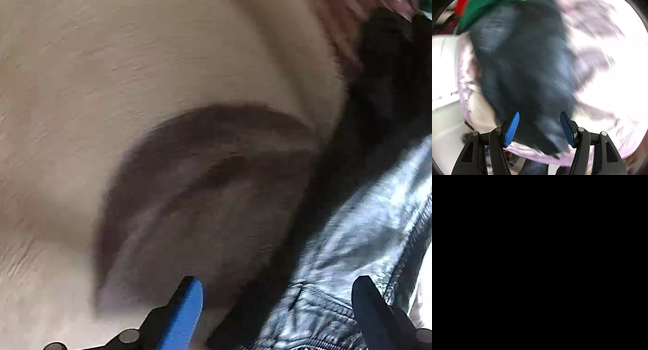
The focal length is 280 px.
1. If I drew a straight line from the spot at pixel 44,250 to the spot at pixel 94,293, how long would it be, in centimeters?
Roughly 3.3 cm.
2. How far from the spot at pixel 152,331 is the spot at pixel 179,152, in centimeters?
Roughly 9.7 cm.
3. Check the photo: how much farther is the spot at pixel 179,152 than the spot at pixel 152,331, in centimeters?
Roughly 7.5 cm.
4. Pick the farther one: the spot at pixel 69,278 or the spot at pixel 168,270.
The spot at pixel 168,270.
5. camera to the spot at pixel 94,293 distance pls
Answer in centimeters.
Roughly 12.1 cm.
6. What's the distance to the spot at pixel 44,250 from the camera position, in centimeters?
Roughly 11.1 cm.
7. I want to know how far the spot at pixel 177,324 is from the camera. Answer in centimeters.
Roughly 8.2 cm.
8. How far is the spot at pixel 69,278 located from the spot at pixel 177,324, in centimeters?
Roughly 6.8 cm.
